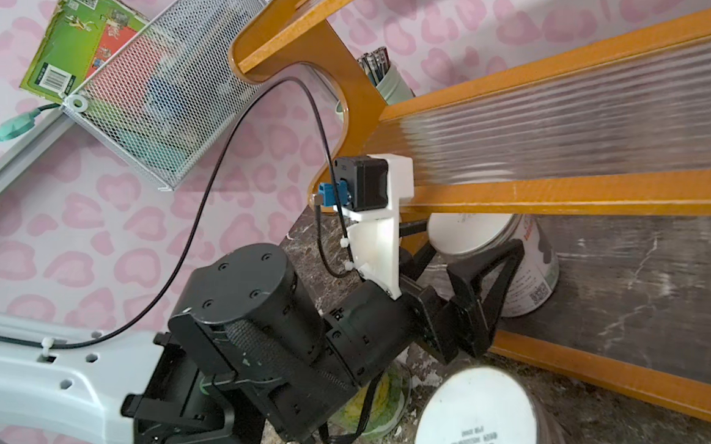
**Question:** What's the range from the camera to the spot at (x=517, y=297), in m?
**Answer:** In this image, the depth of the spot at (x=517, y=297) is roughly 0.348 meters.

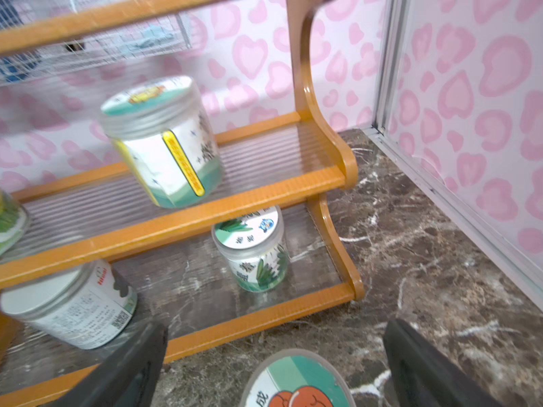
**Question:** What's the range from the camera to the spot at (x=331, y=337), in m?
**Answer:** In this image, the depth of the spot at (x=331, y=337) is roughly 0.266 meters.

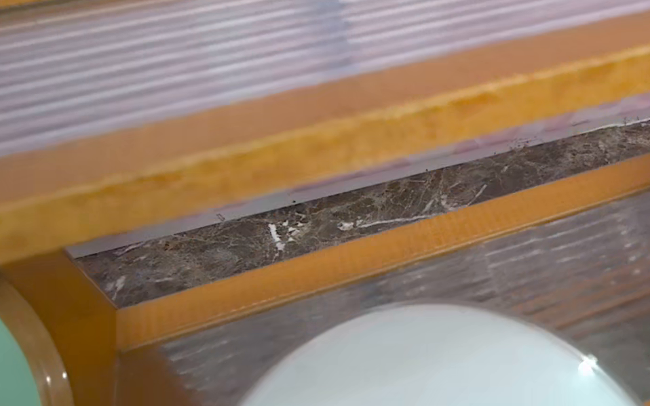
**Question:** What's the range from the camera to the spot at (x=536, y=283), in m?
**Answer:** In this image, the depth of the spot at (x=536, y=283) is roughly 0.207 meters.

